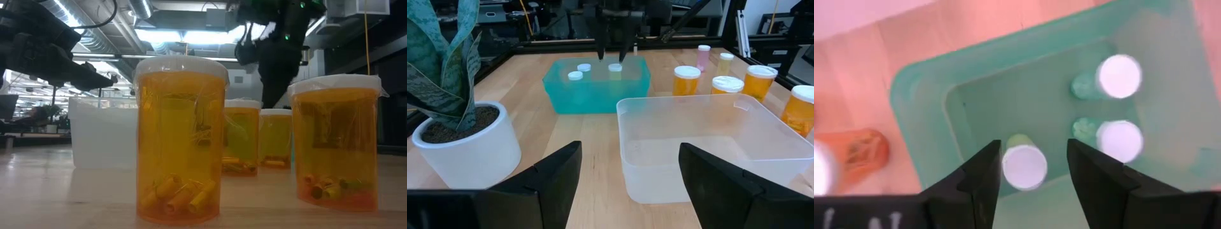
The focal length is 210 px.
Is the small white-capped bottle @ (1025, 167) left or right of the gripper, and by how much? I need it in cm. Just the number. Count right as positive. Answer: -0.6
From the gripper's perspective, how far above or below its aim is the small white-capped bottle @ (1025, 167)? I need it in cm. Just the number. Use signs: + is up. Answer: -0.6
